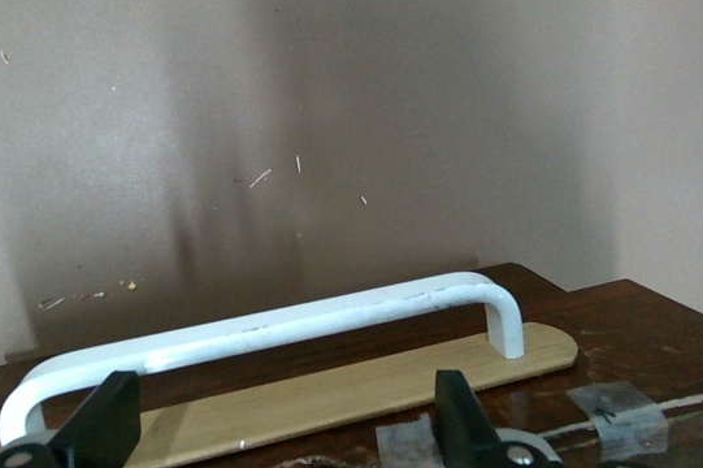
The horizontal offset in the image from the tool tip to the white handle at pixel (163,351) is 4 cm left.
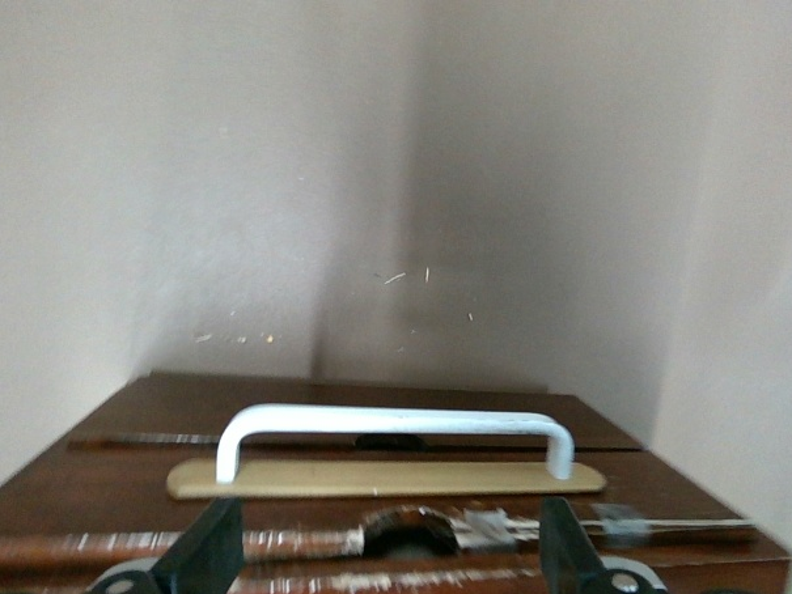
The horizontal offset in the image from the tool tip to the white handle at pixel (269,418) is 6 cm left.
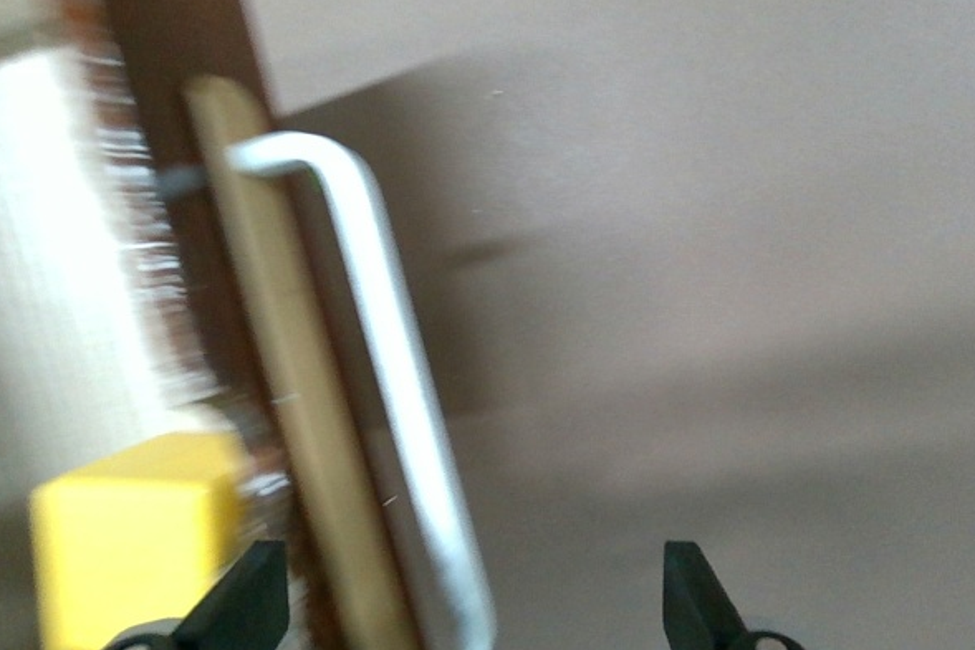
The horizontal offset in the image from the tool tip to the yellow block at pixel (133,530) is 9 cm left.
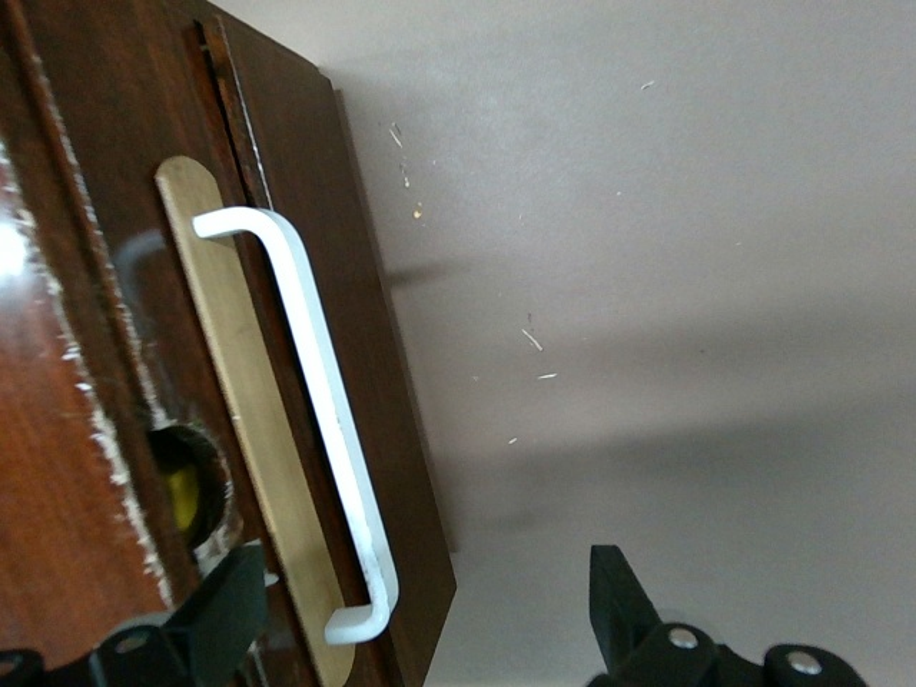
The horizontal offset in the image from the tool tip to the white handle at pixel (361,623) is 3 cm left.
